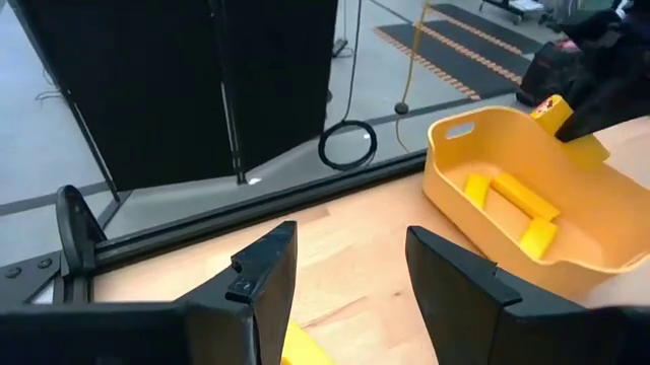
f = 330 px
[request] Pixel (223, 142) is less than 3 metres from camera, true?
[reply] Yes
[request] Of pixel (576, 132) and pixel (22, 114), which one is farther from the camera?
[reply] Pixel (22, 114)
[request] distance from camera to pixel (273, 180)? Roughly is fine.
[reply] 1.6 metres
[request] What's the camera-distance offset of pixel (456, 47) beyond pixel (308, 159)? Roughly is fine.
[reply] 1.3 metres
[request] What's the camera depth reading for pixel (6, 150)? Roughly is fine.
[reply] 1.6 metres
